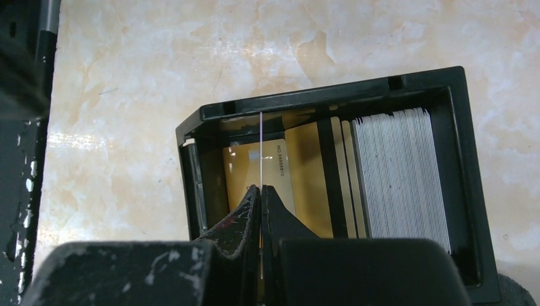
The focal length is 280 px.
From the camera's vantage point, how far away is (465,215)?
147 mm

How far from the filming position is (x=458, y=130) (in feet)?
0.466

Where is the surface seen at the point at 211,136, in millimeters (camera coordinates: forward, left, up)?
(202, 43, 14)

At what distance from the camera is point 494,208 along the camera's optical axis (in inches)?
8.08

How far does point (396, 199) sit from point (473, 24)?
159mm

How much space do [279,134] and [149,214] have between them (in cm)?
13.4

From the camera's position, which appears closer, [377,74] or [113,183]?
[377,74]

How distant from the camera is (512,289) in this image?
0.595 ft

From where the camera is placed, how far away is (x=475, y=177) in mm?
142

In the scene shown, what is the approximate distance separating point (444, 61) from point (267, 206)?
0.194m

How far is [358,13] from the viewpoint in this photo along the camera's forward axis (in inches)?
8.73

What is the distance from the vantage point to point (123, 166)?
0.807 ft

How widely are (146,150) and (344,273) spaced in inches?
9.59

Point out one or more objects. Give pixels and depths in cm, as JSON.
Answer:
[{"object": "black box", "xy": [318, 102], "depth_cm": 15.0}, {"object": "gold card", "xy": [280, 168], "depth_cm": 22.7}]

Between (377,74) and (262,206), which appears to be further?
(377,74)

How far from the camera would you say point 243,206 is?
0.361ft

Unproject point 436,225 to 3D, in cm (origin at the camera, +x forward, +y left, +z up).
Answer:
(15.7, -9.6, -4.1)

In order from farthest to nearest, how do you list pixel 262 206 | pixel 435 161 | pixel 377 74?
pixel 377 74
pixel 435 161
pixel 262 206
